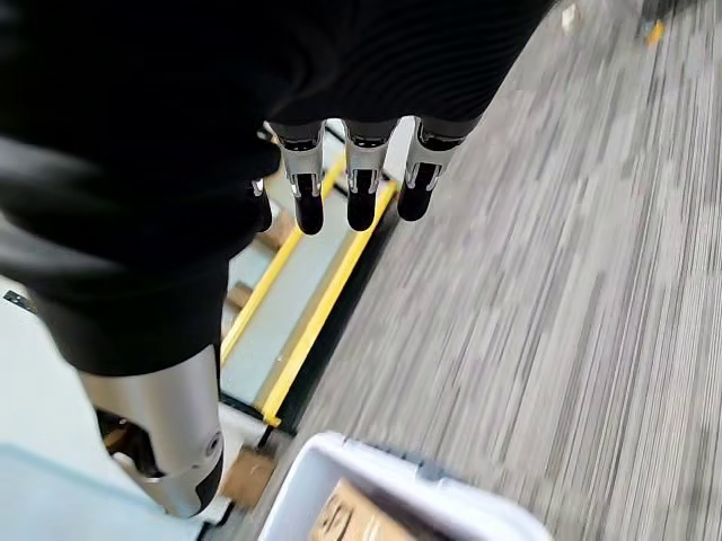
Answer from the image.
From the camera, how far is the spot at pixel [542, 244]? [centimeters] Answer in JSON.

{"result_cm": 89.0}

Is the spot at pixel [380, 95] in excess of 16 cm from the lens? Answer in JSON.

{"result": false}

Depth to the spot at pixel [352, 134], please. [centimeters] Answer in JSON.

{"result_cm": 13.5}

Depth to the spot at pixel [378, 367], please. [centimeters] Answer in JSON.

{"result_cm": 117.7}

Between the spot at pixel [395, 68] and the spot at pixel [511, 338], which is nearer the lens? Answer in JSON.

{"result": "spot at pixel [395, 68]"}

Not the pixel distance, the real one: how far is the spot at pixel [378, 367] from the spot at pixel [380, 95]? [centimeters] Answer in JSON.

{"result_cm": 114.8}

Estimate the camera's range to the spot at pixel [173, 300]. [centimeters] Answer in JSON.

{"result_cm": 6.3}

